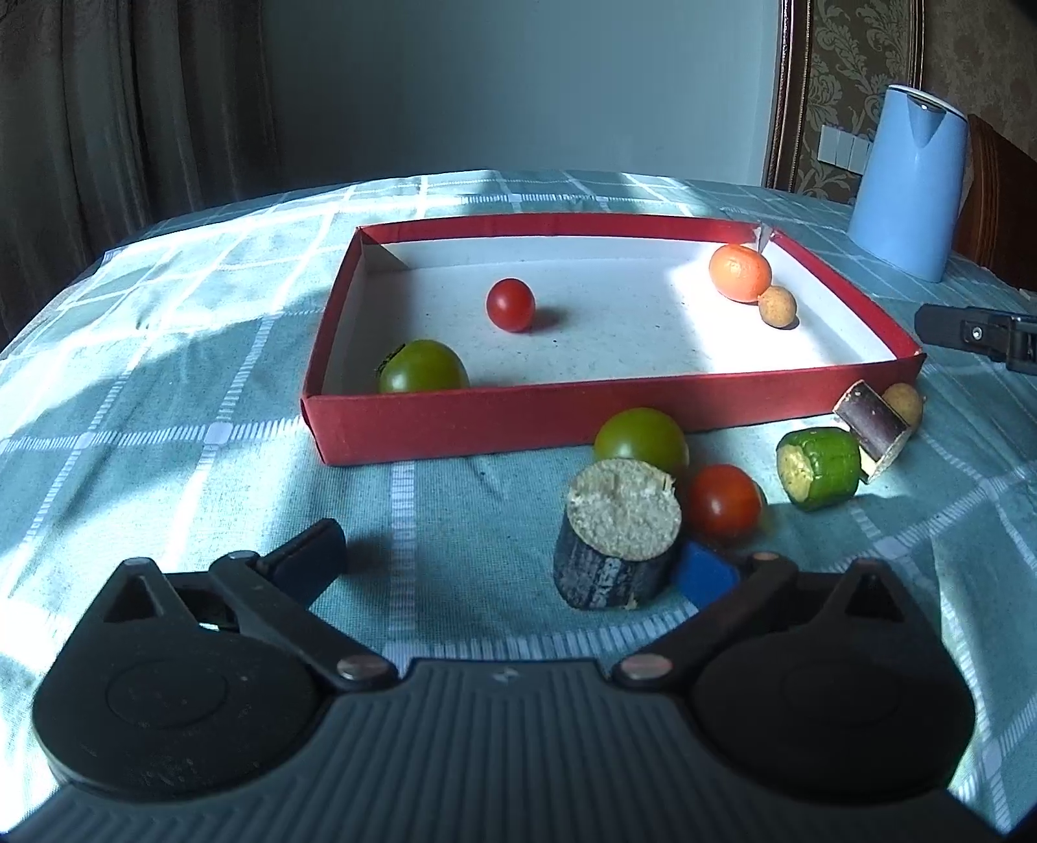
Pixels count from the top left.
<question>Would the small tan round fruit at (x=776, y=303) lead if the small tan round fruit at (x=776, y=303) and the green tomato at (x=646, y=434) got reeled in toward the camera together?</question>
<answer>no</answer>
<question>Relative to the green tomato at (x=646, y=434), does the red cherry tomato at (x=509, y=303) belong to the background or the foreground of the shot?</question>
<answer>the background</answer>
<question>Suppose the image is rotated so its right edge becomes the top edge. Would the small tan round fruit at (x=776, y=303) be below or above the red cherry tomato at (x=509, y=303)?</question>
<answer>above</answer>
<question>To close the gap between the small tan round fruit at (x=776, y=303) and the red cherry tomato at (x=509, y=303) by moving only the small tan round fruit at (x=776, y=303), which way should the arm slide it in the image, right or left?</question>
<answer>left</answer>
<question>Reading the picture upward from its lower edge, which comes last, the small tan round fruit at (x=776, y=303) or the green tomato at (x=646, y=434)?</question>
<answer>the small tan round fruit</answer>
